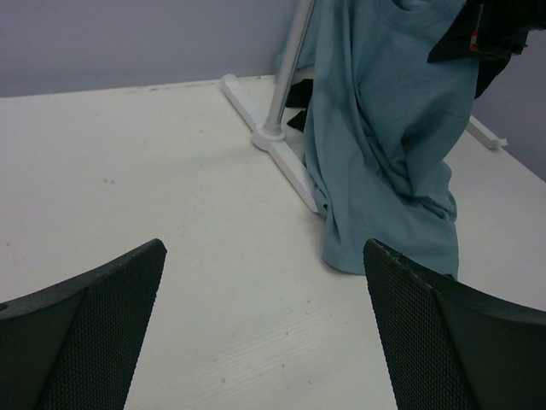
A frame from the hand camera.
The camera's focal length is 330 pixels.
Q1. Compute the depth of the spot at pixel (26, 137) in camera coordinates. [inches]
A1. 19.7

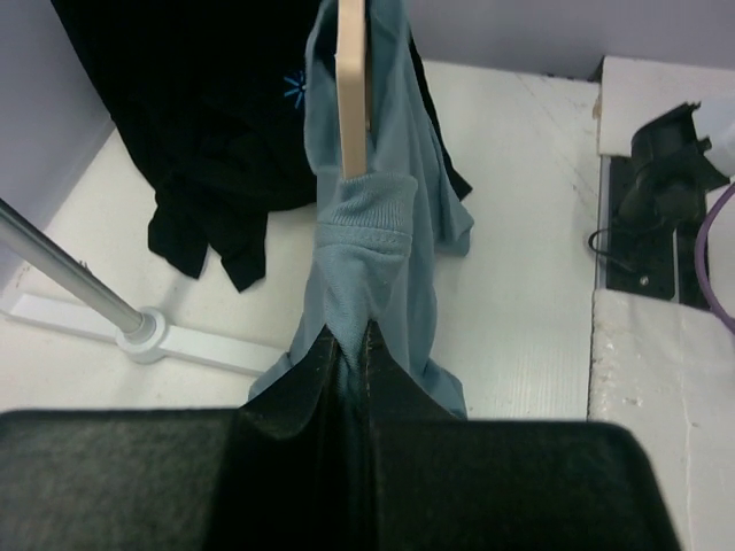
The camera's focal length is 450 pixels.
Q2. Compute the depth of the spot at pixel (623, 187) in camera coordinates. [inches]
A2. 22.4

